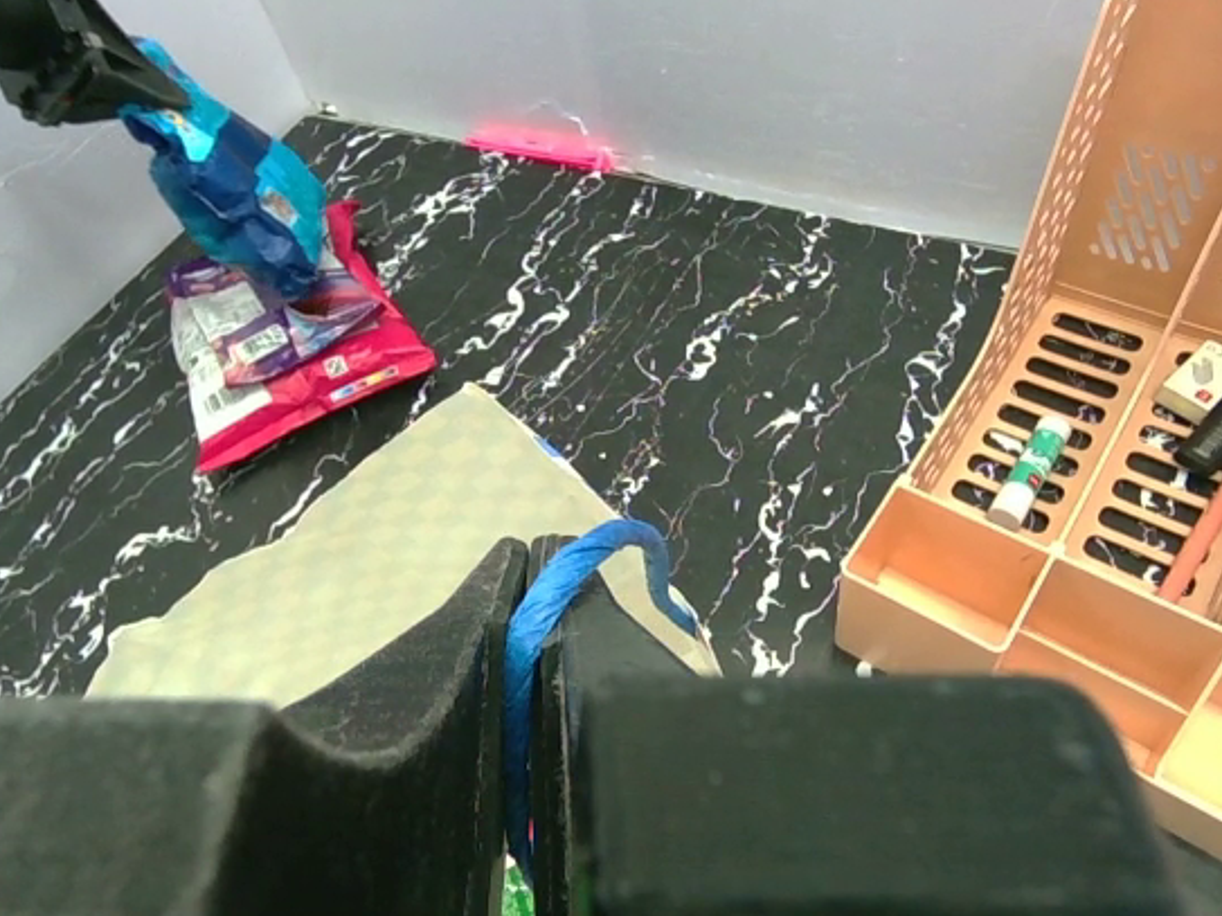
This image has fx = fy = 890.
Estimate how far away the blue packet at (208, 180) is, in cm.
63.5
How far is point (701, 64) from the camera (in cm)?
71.0
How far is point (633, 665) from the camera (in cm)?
9.0
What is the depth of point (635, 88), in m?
0.760
